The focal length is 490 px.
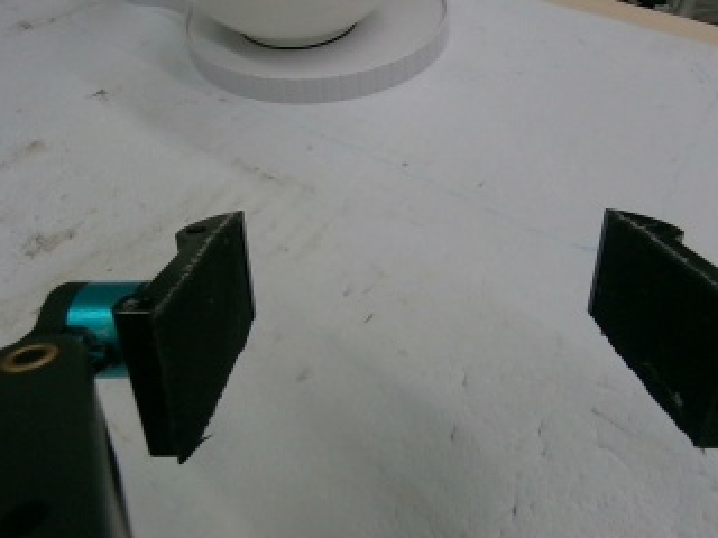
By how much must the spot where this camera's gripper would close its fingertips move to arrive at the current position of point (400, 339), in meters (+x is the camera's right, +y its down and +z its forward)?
(0.001, 0.019, 0.065)

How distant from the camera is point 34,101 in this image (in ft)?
0.95

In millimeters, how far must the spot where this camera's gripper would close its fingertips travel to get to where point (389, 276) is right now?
82

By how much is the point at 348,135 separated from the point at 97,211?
0.12m

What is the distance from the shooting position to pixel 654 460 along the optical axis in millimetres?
146

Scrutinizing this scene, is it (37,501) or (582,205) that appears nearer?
(37,501)

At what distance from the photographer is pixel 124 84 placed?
294 millimetres

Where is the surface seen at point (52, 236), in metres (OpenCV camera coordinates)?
(-0.134, -0.014, 0.220)

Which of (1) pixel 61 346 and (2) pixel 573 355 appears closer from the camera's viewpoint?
(1) pixel 61 346

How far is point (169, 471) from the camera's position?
154 millimetres

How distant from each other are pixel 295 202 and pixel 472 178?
0.08 metres

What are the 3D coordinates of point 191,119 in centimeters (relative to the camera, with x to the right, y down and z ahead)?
(-9.0, -8.1, 26.8)

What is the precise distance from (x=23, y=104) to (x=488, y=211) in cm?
26.9

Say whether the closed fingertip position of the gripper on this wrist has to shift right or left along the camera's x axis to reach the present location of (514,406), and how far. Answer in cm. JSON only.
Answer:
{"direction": "right", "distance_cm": 3.7}

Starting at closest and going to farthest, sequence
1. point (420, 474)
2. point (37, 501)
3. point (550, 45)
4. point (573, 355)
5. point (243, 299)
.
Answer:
point (37, 501) < point (243, 299) < point (420, 474) < point (573, 355) < point (550, 45)

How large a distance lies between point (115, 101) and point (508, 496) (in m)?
0.28

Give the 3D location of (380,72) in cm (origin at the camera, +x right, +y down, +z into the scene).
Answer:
(1.2, -10.9, 26.9)

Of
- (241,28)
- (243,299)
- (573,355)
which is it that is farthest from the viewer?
(241,28)

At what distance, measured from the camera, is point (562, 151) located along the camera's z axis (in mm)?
236

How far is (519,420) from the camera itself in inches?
6.13

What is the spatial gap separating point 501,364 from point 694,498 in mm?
68

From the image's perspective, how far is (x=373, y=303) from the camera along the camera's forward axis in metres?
0.19

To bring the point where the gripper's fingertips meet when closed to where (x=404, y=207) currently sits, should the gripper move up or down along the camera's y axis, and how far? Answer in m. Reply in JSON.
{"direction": "up", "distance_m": 0.034}

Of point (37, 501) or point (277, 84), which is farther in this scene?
point (277, 84)

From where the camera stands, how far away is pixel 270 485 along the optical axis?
5.88 inches

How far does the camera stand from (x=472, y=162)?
0.23 meters

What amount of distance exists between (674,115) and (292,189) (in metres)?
0.20
